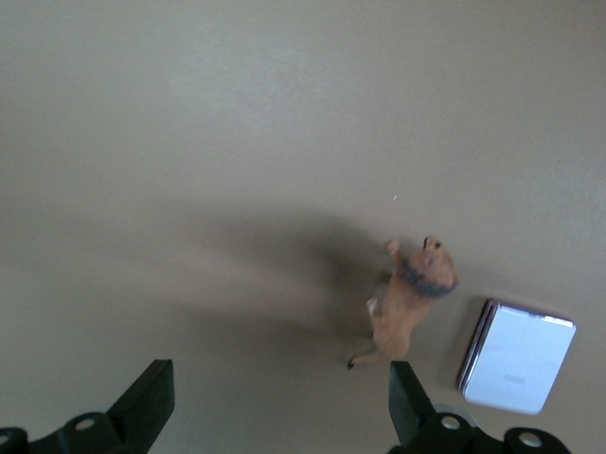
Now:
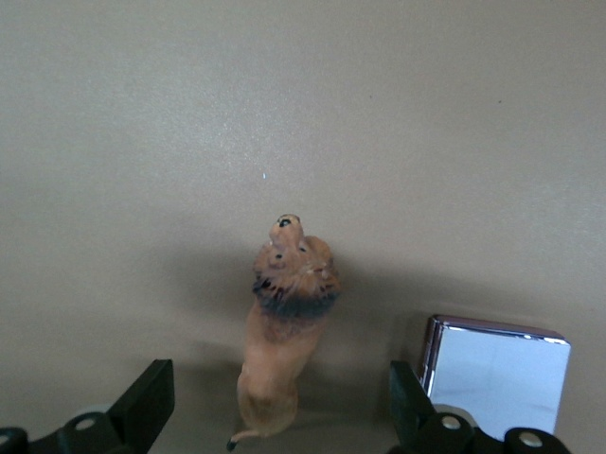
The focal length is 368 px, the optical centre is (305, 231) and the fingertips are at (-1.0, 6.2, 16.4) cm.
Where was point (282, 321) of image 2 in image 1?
[420, 297]
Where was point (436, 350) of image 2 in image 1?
[488, 323]
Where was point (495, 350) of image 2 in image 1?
[526, 326]
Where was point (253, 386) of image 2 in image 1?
[392, 330]
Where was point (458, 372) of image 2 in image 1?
[501, 337]
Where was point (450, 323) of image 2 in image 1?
[501, 305]
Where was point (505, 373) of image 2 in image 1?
[530, 340]
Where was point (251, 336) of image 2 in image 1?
[393, 301]
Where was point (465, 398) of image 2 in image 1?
[502, 354]
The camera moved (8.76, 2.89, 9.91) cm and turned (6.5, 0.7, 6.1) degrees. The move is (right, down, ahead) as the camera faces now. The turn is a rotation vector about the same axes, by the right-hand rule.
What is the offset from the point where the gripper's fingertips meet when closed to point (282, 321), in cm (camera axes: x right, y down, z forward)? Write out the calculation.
Same point in image 1: (420, 297)
Lens distortion: small
Without the rotation = (420, 297) rotated by (-6.5, -0.7, -6.1) degrees = (427, 328)
Disparity in x = 427 - 282 = 145 px
Pixels from centre = 427 - 305 = 122 px
Depth = (focal length * move right - pixels from centre * move ahead) / disparity = (368 * 8.76 - 122 * 9.91) / 145 = (3223.68 - 1209.02) / 145 = 2014.66 / 145 = 13.9 cm
Right of the camera = (x - centre x) * depth / focal length = (282 - 305) * 13.9 / 368 = -0.9 cm
Down from the camera = (y - centre y) * depth / focal length = (321 - 231) * 13.9 / 368 = 3.4 cm
From the fingertips = (right, down, depth) - fingertips = (-0.9, 3.4, 13.9) - (-1.0, 6.2, 16.4) = (0.1, -2.8, -2.5) cm
Between the fingers? no
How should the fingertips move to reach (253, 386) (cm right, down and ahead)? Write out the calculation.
Same point in image 1: (392, 330)
Lens distortion: small
Without the rotation = (392, 330) rotated by (-6.5, -0.7, -6.1) degrees = (403, 366)
Disparity in x = 403 - 253 = 150 px
Pixels from centre = 403 - 305 = 98 px
Depth = (focal length * move right - pixels from centre * move ahead) / disparity = (368 * 8.76 - 98 * 9.91) / 150 = (3223.68 - 971.18) / 150 = 2252.5 / 150 = 15.0 cm
Right of the camera = (x - centre x) * depth / focal length = (253 - 305) * 15.0 / 368 = -2.1 cm
Down from the camera = (y - centre y) * depth / focal length = (386 - 231) * 15.0 / 368 = 6.3 cm
From the fingertips = (right, down, depth) - fingertips = (-2.1, 6.3, 15.0) - (-1.0, 6.2, 16.4) = (-1.1, 0.1, -1.4) cm
Between the fingers? yes
